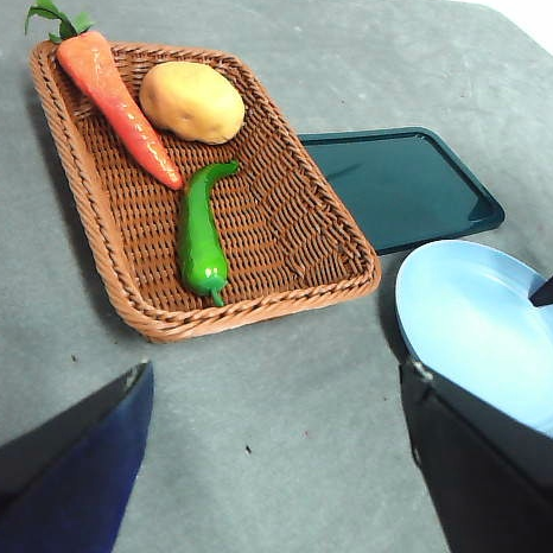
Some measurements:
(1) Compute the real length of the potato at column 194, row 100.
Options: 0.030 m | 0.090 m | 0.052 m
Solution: 0.090 m
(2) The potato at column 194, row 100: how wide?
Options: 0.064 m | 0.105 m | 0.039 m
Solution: 0.064 m
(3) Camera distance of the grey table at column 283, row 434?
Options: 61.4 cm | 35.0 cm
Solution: 35.0 cm
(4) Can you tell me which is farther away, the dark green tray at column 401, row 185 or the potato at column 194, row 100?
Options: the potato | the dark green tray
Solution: the dark green tray
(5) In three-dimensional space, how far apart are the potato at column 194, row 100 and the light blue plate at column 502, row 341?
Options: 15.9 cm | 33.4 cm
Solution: 33.4 cm
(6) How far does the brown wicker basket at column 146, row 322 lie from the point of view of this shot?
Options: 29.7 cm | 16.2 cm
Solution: 29.7 cm
